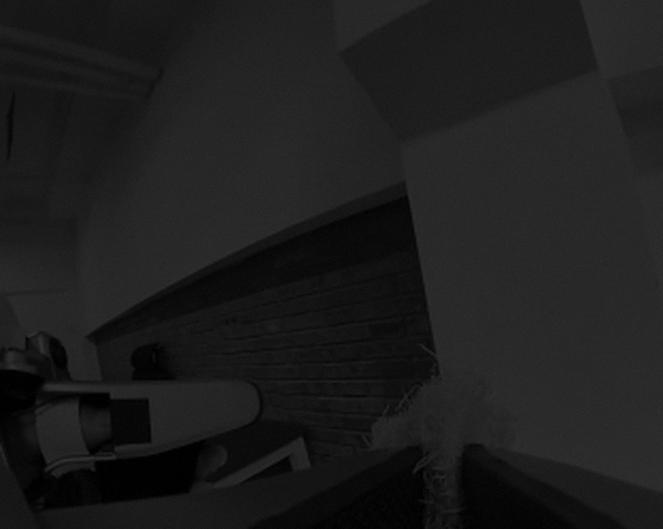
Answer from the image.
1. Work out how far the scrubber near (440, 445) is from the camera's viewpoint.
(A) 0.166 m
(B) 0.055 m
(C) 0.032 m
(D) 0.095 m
(D)
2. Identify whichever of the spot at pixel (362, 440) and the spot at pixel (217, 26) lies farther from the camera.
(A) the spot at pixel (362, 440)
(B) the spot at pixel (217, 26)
(B)
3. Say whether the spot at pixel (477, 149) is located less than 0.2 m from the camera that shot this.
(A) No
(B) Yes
(A)
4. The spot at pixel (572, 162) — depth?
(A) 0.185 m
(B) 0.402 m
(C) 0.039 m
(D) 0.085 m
(B)
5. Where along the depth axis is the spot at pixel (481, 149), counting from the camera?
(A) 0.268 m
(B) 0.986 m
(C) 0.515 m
(C)
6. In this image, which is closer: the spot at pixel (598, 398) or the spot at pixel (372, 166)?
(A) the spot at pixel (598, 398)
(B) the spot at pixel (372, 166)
(A)
